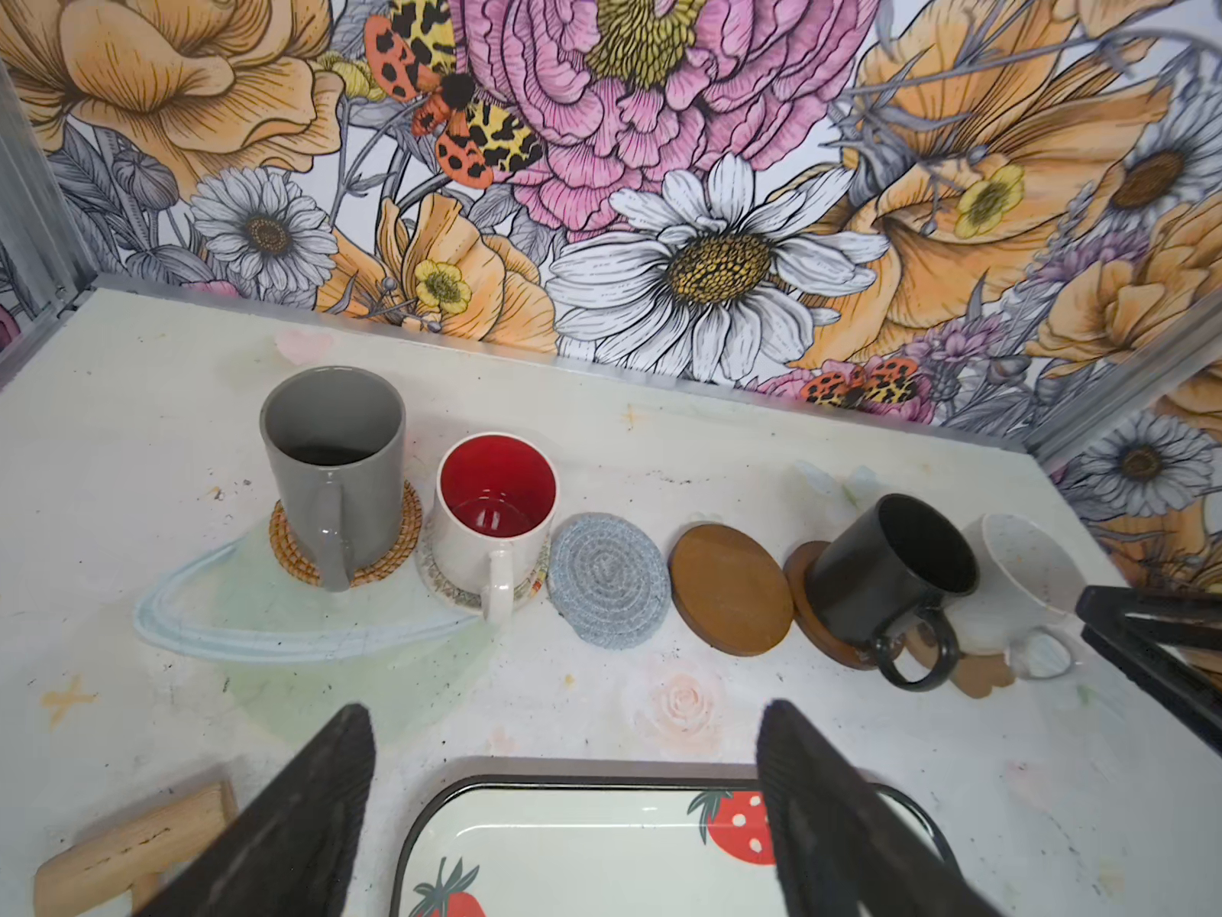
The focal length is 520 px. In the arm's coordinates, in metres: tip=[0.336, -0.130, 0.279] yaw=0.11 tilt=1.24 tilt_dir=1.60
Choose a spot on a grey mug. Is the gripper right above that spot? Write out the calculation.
Grey mug: at (335, 412)
Where the gripper would land: (448, 891)
Offset right in the image ~ -0.117 m
Offset up in the image ~ 0.227 m
Image right, in the arm's axes = (cos(yaw), sin(yaw)) = (cos(0.11), sin(0.11)) = (0.994, 0.110)
Image up, in the arm's axes = (-sin(yaw), cos(yaw)) = (-0.110, 0.994)
Move = offset right * image right + offset up * image up = -0.117 * (0.994, 0.110) + 0.227 * (-0.110, 0.994) = (-0.141, 0.213) m
Target = tip + move = (0.336, -0.130) + (-0.141, 0.213) = (0.195, 0.083) m
Distance to move = sqrt((-0.141)**2 + 0.213**2) = 0.255 m
Lined up (within 0.02 m)? 0.255 >= 0.02, so no
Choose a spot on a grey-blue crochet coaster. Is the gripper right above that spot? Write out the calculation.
Grey-blue crochet coaster: at (610, 571)
Where the gripper would land: (448, 891)
Offset right in the image ~ 0.102 m
Offset up in the image ~ 0.192 m
Image right, in the arm's axes = (cos(yaw), sin(yaw)) = (cos(0.11), sin(0.11)) = (0.994, 0.110)
Image up, in the arm's axes = (-sin(yaw), cos(yaw)) = (-0.110, 0.994)
Move = offset right * image right + offset up * image up = 0.102 * (0.994, 0.110) + 0.192 * (-0.110, 0.994) = (0.080, 0.202) m
Target = tip + move = (0.336, -0.130) + (0.080, 0.202) = (0.416, 0.072) m
Distance to move = sqrt(0.080**2 + 0.202**2) = 0.217 m
Lined up (within 0.02 m)? 0.217 >= 0.02, so no
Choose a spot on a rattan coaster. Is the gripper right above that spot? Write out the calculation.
Rattan coaster: at (294, 562)
Where the gripper would land: (448, 891)
Offset right in the image ~ -0.133 m
Offset up in the image ~ 0.169 m
Image right, in the arm's axes = (cos(yaw), sin(yaw)) = (cos(0.11), sin(0.11)) = (0.994, 0.110)
Image up, in the arm's axes = (-sin(yaw), cos(yaw)) = (-0.110, 0.994)
Move = offset right * image right + offset up * image up = -0.133 * (0.994, 0.110) + 0.169 * (-0.110, 0.994) = (-0.151, 0.153) m
Target = tip + move = (0.336, -0.130) + (-0.151, 0.153) = (0.185, 0.023) m
Distance to move = sqrt((-0.151)**2 + 0.153**2) = 0.215 m
Lined up (within 0.02 m)? 0.215 >= 0.02, so no
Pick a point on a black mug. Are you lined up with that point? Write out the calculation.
Black mug: at (885, 575)
Where the gripper would land: (448, 891)
Offset right in the image ~ 0.284 m
Offset up in the image ~ 0.165 m
Image right, in the arm's axes = (cos(yaw), sin(yaw)) = (cos(0.11), sin(0.11)) = (0.994, 0.110)
Image up, in the arm's axes = (-sin(yaw), cos(yaw)) = (-0.110, 0.994)
Move = offset right * image right + offset up * image up = 0.284 * (0.994, 0.110) + 0.165 * (-0.110, 0.994) = (0.264, 0.195) m
Target = tip + move = (0.336, -0.130) + (0.264, 0.195) = (0.600, 0.065) m
Distance to move = sqrt(0.264**2 + 0.195**2) = 0.328 m
Lined up (within 0.02 m)? 0.328 >= 0.02, so no
